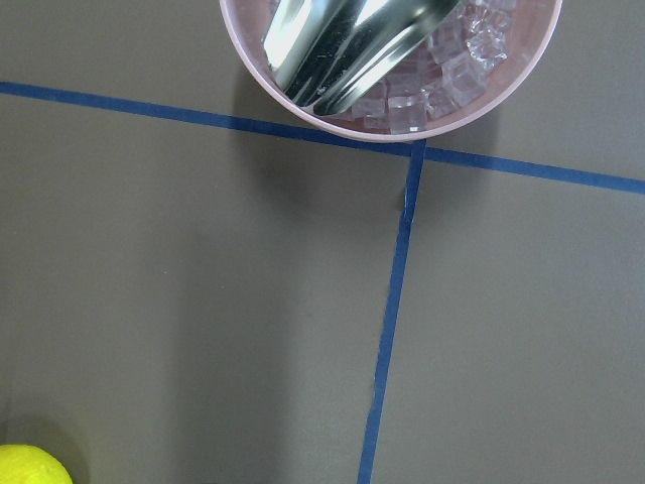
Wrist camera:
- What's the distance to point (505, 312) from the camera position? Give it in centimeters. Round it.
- 36 centimeters
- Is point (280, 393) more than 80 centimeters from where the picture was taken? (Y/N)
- N
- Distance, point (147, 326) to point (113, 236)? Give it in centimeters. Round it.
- 8 centimeters
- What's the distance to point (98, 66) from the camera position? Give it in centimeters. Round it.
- 37 centimeters
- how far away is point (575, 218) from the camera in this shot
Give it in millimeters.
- 360 millimeters
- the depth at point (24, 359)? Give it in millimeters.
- 369 millimeters
